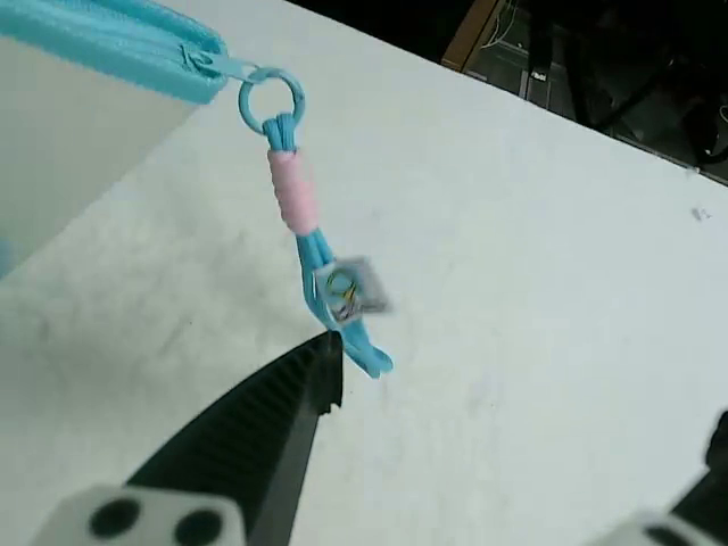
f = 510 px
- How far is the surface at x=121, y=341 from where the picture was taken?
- 28.0 centimeters.
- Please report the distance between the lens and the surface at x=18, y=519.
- 23.1 centimeters.
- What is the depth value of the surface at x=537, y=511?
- 29.2 centimeters.
